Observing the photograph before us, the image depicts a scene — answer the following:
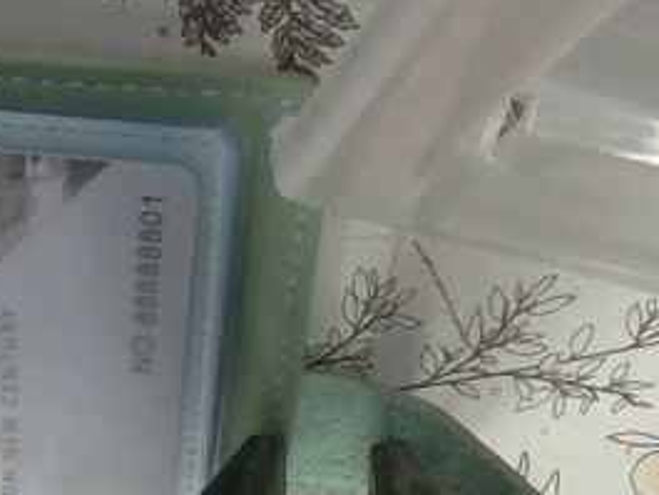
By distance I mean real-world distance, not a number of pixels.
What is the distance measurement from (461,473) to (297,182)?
0.052 meters

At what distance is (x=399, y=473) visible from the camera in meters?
0.123

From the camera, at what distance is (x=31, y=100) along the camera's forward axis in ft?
0.405

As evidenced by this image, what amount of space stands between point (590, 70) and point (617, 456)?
6.2cm

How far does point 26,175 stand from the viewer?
0.403ft

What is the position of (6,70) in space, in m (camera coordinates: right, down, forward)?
(-0.037, -0.020, 0.126)

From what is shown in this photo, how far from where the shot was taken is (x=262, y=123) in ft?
0.422

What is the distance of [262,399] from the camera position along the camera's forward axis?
14.3cm

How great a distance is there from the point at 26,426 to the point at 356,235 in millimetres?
49

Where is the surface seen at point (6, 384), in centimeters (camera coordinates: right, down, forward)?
(-4.0, 1.7, 13.4)

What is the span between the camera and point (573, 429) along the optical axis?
0.157m

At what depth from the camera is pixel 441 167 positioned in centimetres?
13.5

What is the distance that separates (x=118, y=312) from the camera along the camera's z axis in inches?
5.17

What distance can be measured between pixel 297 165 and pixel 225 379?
0.098 ft

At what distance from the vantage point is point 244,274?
5.28 inches

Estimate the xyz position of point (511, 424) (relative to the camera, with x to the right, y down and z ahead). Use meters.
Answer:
(0.026, 0.026, 0.155)
